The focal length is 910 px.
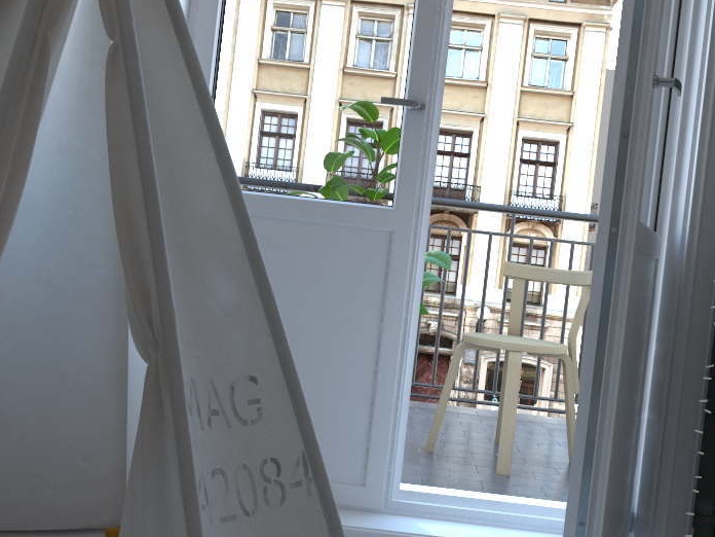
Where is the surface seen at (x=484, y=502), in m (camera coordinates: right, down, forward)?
(0.33, 0.60, 2.33)

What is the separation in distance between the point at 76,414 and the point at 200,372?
0.68 m

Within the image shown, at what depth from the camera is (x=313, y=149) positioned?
2322 mm

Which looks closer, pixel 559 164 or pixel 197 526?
pixel 197 526

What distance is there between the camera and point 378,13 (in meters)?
2.31

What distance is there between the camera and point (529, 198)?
80.0 ft

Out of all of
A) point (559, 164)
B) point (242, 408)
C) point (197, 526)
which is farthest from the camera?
point (559, 164)

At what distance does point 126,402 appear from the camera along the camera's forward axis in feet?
6.63

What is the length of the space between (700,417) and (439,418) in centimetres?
128

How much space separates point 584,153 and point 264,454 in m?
23.8

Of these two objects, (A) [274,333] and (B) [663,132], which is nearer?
(A) [274,333]

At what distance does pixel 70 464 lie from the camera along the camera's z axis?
201 cm

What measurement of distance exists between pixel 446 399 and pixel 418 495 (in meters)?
0.94

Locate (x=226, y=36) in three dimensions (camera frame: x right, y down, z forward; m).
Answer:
(-0.33, -0.59, 2.33)

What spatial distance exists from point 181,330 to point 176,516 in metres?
0.27

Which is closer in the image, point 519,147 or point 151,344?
point 151,344

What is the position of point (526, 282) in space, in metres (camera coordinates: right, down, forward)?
(0.81, 0.07, 4.34)

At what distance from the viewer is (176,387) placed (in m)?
1.24

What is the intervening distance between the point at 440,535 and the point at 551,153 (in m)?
23.2

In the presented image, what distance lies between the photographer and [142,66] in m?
1.49

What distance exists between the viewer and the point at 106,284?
1869mm

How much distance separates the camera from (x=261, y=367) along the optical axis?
1512 mm

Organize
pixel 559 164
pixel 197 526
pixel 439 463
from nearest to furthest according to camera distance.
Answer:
pixel 197 526, pixel 439 463, pixel 559 164
